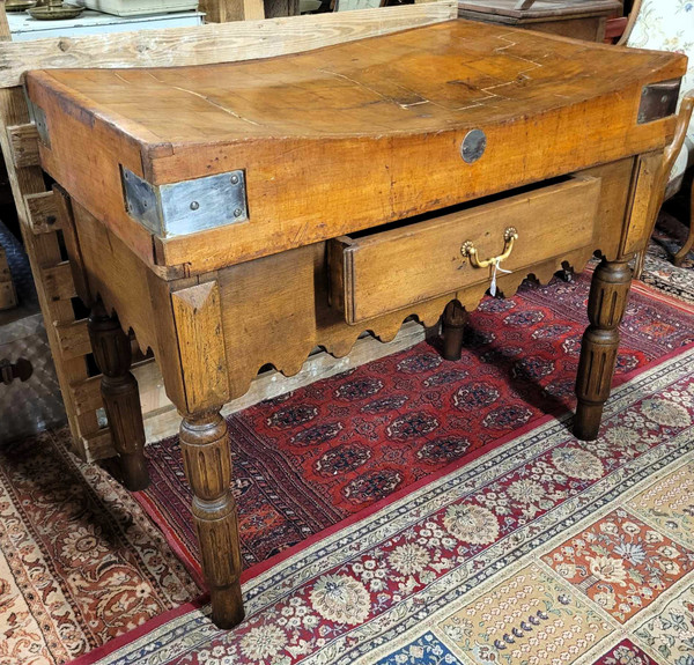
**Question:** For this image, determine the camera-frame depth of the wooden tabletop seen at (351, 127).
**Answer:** 6.8 ft.

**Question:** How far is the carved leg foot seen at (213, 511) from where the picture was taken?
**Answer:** 7.2 ft.

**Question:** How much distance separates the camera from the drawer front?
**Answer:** 7.1 ft.

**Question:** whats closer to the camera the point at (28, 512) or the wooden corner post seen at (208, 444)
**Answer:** The wooden corner post seen at (208, 444).

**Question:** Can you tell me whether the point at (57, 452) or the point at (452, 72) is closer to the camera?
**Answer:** The point at (452, 72).

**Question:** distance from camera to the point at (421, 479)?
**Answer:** 9.0 ft.

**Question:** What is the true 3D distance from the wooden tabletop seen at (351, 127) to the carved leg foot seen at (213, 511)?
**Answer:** 2.4 ft.

